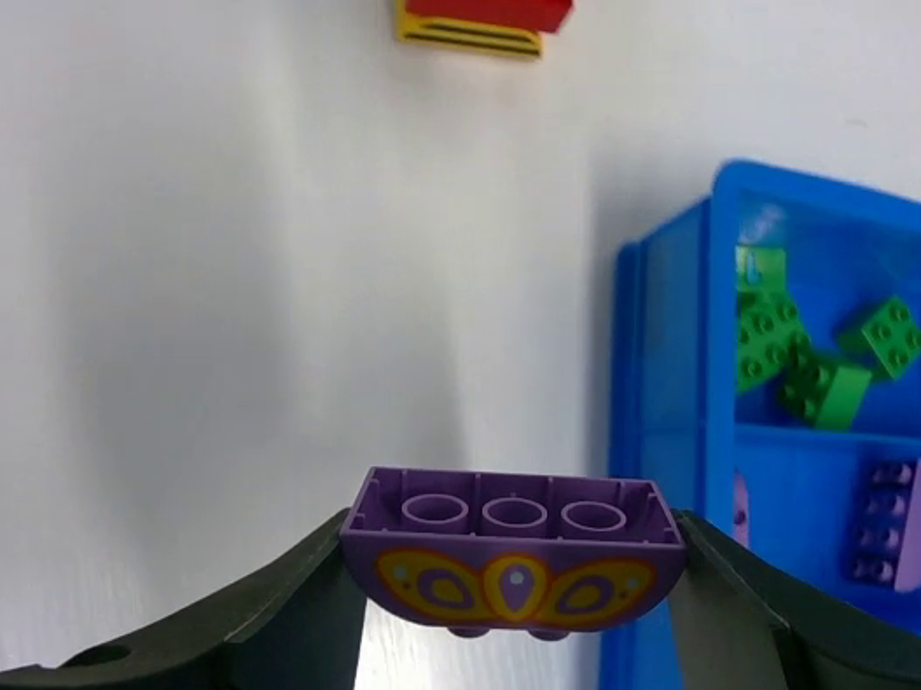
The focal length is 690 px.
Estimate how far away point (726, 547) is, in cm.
11.8
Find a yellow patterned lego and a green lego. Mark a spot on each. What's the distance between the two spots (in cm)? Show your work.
Yellow patterned lego: at (450, 34), depth ≈ 27.8 cm
Green lego: at (888, 336), depth ≈ 32.9 cm
Offset in the image plane ≈ 23.6 cm
Depth offset = 32.9 - 27.8 = 5.1 cm
Distance = √(offset in the image plane² + depth offset²) = √(23.6² + 5.1²) = 24.1 cm
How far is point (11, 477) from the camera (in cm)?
22.8
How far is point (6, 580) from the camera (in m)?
0.23
